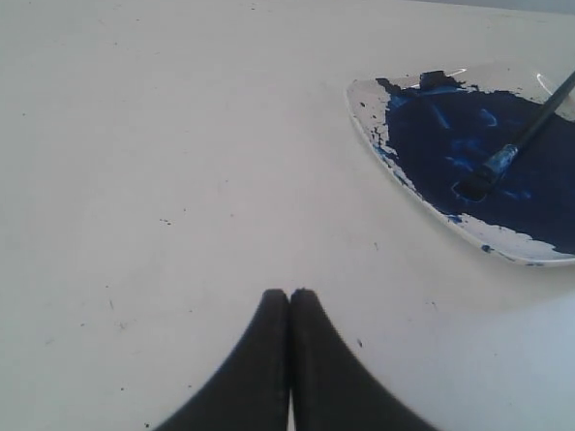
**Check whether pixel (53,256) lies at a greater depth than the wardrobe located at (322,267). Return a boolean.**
This image doesn't seem to have a wardrobe in it.

**Which of pixel (35,253) and pixel (93,31) is at the greater distance from the camera? Answer in a sentence.**
Of pixel (35,253) and pixel (93,31), the more distant from the viewpoint is pixel (93,31).

**Let me know the depth of the flat off-white table located at (120,180). A rough figure will do. Answer in a sentence.**
The image puts the flat off-white table located at (120,180) at a depth of 34 centimetres.

**How distant is pixel (167,340) from pixel (315,73)? A rough figure will do. Answer in a sentence.**
The estimated distance from pixel (167,340) to pixel (315,73) is 32 centimetres.

